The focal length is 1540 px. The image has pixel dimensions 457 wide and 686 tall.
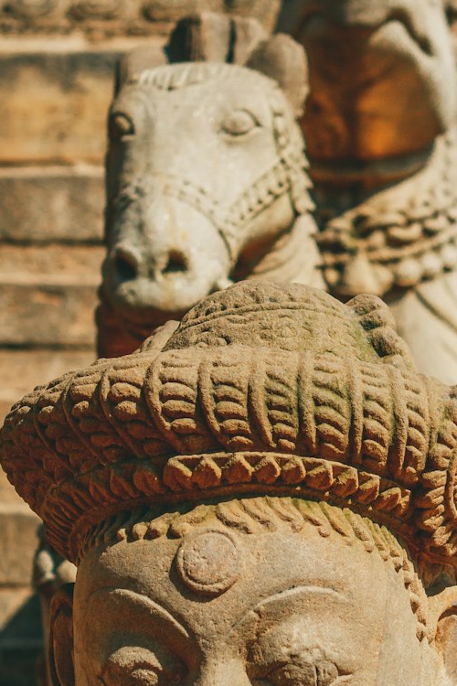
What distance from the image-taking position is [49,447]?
108 inches

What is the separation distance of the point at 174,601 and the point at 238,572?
0.38 feet

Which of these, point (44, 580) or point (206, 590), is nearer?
point (206, 590)

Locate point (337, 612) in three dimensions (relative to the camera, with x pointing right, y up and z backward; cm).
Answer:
(18, -45, -255)

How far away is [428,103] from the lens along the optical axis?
4519mm

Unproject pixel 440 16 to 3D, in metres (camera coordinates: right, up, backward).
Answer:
(0.63, 0.97, -4.57)

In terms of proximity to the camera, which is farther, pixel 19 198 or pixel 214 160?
pixel 19 198

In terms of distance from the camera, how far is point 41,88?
7718 millimetres

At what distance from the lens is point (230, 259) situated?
375 centimetres

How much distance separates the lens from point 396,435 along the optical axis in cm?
260

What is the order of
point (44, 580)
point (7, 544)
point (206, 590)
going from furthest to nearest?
point (7, 544)
point (44, 580)
point (206, 590)

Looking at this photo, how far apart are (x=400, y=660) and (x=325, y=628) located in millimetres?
198

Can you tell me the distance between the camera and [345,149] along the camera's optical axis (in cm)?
461

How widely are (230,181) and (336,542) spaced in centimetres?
141

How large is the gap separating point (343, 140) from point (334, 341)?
78.7 inches

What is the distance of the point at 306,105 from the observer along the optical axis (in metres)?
4.60

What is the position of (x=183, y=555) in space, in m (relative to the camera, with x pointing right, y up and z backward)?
(-0.07, -0.35, -2.52)

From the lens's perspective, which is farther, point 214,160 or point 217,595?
point 214,160

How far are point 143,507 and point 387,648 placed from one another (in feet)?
1.59

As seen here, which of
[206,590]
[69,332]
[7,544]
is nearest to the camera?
[206,590]

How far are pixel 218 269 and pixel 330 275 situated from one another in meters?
0.94

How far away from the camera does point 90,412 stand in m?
2.62

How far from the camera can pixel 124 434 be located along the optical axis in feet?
8.51
